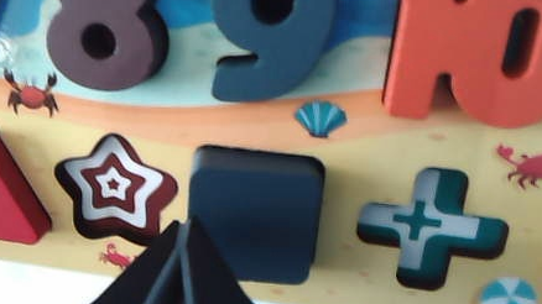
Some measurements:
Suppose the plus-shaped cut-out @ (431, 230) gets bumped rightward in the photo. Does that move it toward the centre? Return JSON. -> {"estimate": "no"}
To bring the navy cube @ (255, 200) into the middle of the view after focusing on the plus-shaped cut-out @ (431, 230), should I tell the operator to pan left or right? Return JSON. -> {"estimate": "left"}
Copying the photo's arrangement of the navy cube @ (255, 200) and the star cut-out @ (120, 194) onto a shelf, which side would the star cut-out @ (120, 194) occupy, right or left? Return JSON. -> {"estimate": "left"}
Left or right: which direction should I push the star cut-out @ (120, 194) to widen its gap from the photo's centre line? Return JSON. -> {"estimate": "left"}
